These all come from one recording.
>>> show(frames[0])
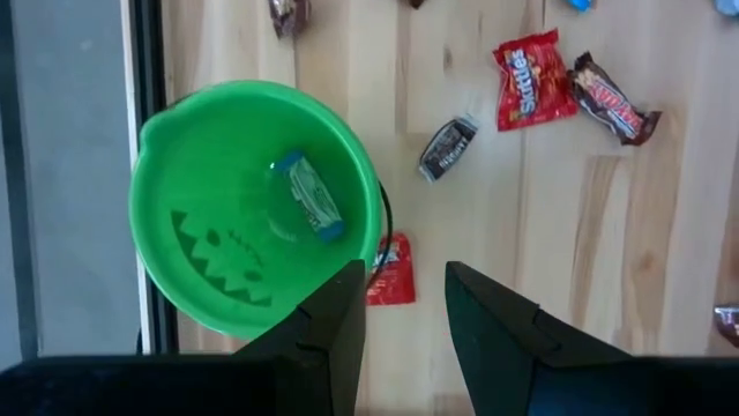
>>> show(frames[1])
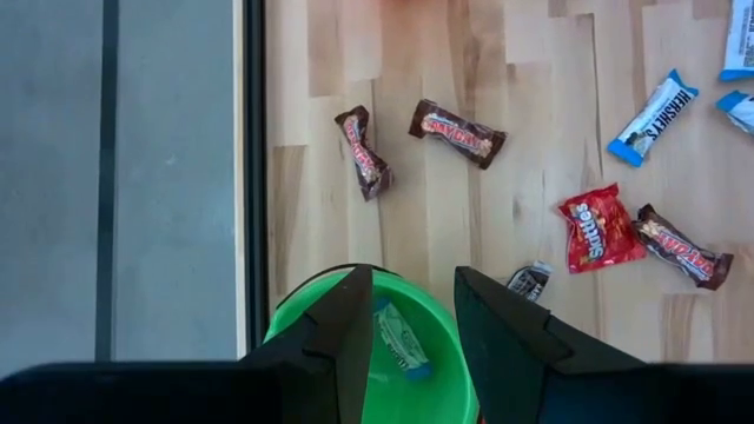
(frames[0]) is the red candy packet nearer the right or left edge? Right
